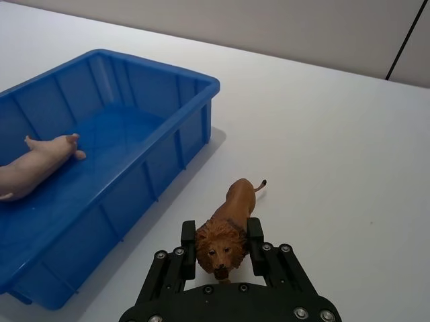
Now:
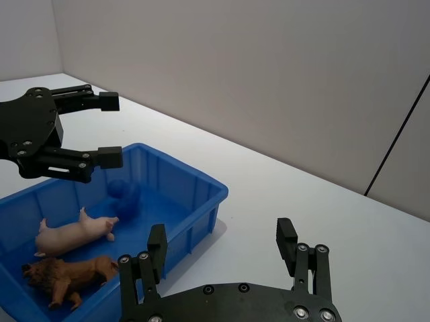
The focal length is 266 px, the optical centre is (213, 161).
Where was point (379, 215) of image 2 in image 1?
[406, 97]
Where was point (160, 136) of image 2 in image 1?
[132, 51]
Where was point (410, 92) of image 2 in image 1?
out of view
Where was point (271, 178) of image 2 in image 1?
[272, 76]
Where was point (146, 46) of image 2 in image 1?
out of view
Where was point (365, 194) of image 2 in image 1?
[387, 77]
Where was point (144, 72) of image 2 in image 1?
out of view
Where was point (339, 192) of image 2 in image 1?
[355, 80]
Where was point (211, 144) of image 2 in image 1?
[194, 51]
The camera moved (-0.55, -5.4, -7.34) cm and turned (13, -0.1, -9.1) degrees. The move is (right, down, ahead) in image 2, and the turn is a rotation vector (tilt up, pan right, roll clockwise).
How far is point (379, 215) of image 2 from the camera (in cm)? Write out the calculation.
Same point in image 1: (406, 97)
Lens distortion: small
Corrected for the turn = (406, 97) rotated by (-13, 0.1, 9.1) degrees = (407, 189)
Parallax in x = 407 - 379 = 28 px
Pixels from centre = 407 - 213 = 194 px
Depth = (focal length · move right - pixels from centre · move ahead) / parallax = (266 · (-0.55) - 194 · (-7.34)) / 28 = (-146.3 - (-1423.96)) / 28 = 1277.66 / 28 = 45.6 cm
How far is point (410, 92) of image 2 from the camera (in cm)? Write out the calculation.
Same point in image 1: out of view, so can't triangulate
Depth ≈ 40.6 cm
